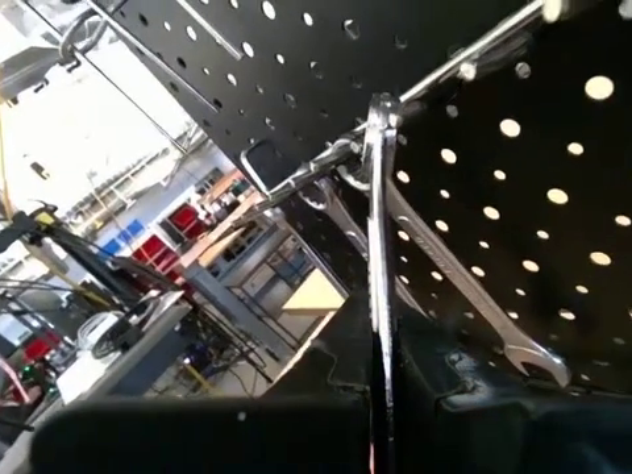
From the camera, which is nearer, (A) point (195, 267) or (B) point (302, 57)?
(B) point (302, 57)

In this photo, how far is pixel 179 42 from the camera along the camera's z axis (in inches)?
7.97

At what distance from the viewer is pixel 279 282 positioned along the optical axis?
2.72m

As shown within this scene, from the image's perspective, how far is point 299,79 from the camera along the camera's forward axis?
16.3 centimetres

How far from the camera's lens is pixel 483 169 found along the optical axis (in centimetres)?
13.4

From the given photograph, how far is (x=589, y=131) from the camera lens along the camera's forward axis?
10.3 cm

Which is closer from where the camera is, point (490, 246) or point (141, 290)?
point (490, 246)

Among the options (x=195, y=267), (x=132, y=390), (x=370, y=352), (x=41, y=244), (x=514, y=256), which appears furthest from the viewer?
(x=195, y=267)

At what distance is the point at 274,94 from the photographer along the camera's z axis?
0.18 metres

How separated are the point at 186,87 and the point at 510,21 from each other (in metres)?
0.18

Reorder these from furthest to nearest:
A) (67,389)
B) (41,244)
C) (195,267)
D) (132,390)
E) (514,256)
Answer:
(195,267) > (41,244) > (67,389) > (132,390) > (514,256)

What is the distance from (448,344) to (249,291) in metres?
2.59

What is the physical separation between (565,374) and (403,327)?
0.12 metres

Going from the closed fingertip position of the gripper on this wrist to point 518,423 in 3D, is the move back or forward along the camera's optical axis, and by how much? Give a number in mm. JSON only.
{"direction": "back", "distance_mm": 72}

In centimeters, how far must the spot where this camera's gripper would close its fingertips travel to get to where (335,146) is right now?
6.8

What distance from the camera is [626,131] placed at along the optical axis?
97mm

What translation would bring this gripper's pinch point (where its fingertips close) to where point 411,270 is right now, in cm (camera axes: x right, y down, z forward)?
(3.1, -0.3, 9.5)

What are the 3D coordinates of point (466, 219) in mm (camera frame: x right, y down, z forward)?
(56, -7, 155)

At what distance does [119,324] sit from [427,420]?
98.6cm

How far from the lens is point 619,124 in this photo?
3.80 inches

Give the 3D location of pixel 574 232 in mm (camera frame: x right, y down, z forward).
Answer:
(79, -1, 126)

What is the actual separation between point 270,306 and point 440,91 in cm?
257.6

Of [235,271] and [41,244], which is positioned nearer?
[41,244]

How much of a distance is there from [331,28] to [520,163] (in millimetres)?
72

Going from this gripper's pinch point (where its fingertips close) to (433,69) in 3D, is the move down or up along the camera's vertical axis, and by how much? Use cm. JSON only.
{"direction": "up", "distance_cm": 6.7}

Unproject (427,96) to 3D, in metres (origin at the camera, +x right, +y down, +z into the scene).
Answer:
(0.031, -0.039, 0.119)

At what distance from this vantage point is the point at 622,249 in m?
0.12
